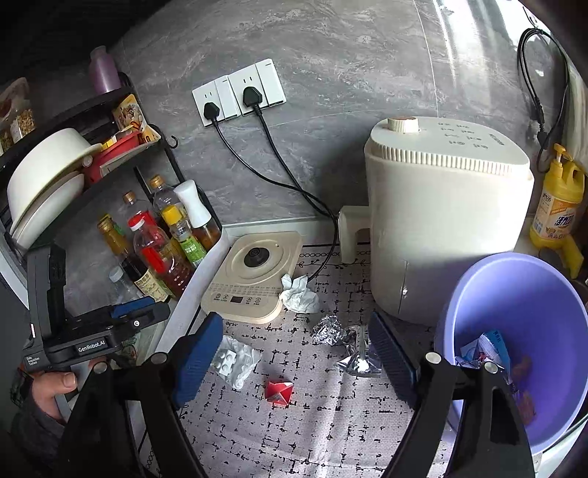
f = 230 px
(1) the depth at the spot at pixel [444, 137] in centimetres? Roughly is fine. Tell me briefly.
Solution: Roughly 17 centimetres from the viewpoint.
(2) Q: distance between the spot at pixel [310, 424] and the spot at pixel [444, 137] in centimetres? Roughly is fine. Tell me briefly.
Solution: Straight line: 37 centimetres.
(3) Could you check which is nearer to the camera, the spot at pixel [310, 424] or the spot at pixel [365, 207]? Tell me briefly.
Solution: The spot at pixel [310, 424].
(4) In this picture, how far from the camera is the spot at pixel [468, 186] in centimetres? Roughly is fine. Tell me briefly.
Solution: Somewhere near 14 centimetres.
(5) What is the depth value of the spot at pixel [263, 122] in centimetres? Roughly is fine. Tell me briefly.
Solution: Roughly 35 centimetres.
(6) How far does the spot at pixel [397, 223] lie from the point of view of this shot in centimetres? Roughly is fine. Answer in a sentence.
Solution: Its depth is about 21 centimetres.
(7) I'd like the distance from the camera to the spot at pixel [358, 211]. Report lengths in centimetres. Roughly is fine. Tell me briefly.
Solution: 33 centimetres, roughly.
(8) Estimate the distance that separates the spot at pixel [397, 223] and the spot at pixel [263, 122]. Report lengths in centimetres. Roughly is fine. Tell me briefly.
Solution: 29 centimetres or so.
